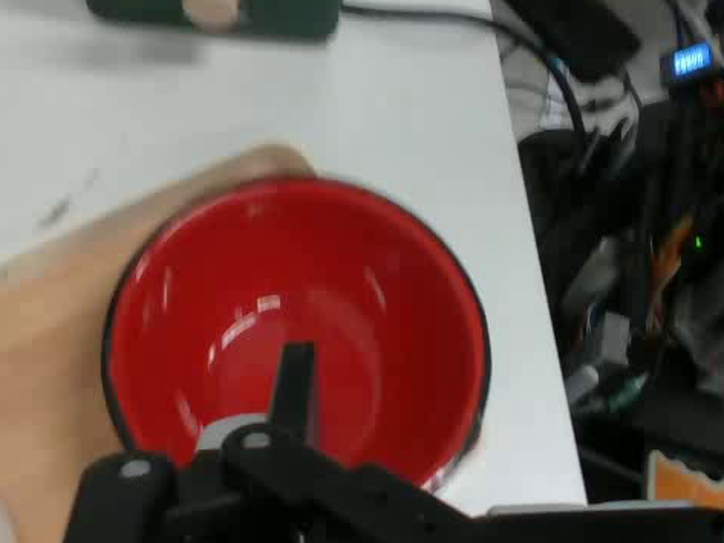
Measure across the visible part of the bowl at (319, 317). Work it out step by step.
Physical size ≈ 15.8 cm
Edge pixels: (113, 308), (486, 341)
Size in the image = √((486 - 113)² + (341 - 308)²) = 374 px
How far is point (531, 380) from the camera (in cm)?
44.4
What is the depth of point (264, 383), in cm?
41.8
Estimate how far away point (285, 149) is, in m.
0.467
